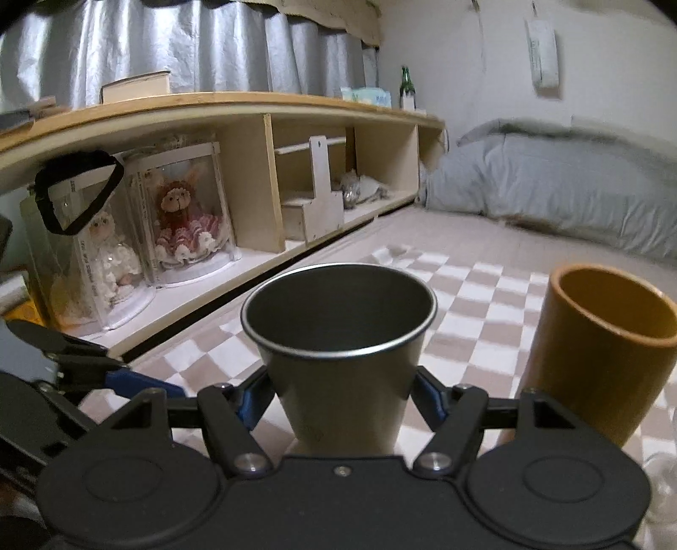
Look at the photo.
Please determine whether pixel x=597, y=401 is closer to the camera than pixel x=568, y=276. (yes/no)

yes

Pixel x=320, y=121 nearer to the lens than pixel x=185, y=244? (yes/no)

no

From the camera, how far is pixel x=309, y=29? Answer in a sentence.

Relative to the camera, pixel x=309, y=29 sits at a depth of 32.3 inches.

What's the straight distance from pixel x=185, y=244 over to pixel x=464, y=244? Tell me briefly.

Straight-line distance, pixel x=185, y=244 to pixel x=464, y=244: 22.9 inches.

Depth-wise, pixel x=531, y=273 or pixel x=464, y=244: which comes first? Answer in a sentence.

Of pixel x=531, y=273 and pixel x=464, y=244, the camera is closer to pixel x=531, y=273.

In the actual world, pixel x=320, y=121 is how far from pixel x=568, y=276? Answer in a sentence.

The direct distance between pixel x=320, y=121 and pixel x=568, y=276 works out to 29.6 inches.

